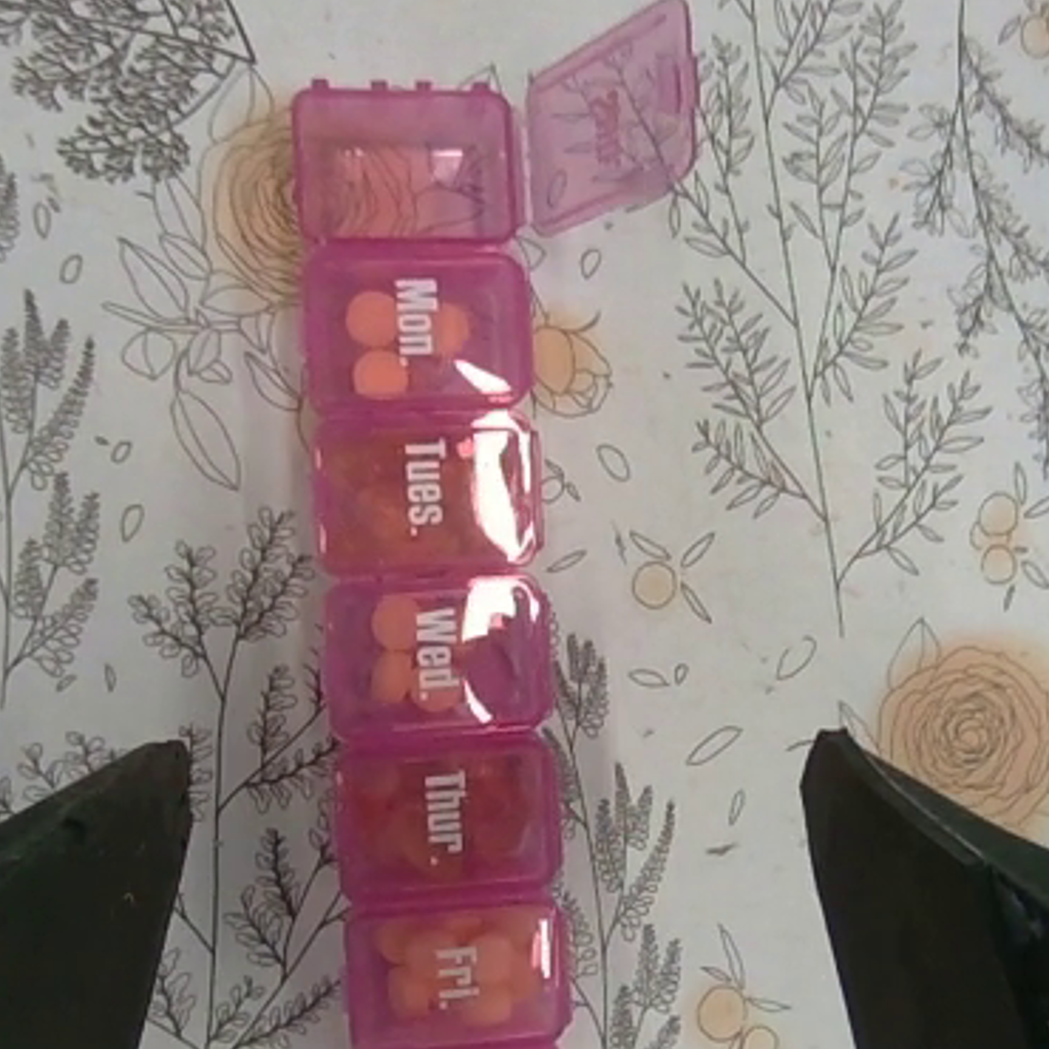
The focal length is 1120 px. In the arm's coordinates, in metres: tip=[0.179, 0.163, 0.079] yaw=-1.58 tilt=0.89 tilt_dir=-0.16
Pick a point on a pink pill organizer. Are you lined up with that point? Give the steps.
Pink pill organizer: pixel (415, 180)
Spot straight below the gripper: (456, 736)
Gap right in the picture ≈ -0.007 m
Gap up in the picture ≈ 0.097 m
Picture right, in the arm's axes = (cos(yaw), sin(yaw)) = (cos(-1.58), sin(-1.58)) = (-0.009, -1.000)
Picture up, in the arm's axes = (-sin(yaw), cos(yaw)) = (1.000, -0.009)
Move = gap right × picture right + gap up × picture up = -0.007 × (-0.009, -1.000) + 0.097 × (1.000, -0.009) = (0.097, 0.006) m
Goal = tip + move = (0.179, 0.163) + (0.097, 0.006) = (0.276, 0.169) m
Distance to move = √(0.097² + 0.006²) = 0.097 m
Lined up (within 0.02 m)? 0.097 ≥ 0.02, so no
